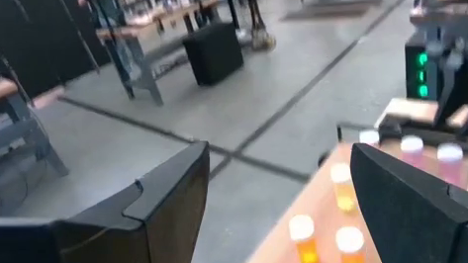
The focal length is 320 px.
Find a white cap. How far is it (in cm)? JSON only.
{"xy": [350, 241], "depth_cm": 31.7}
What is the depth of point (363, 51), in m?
3.477
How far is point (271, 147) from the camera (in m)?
2.350
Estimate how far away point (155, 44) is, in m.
3.647
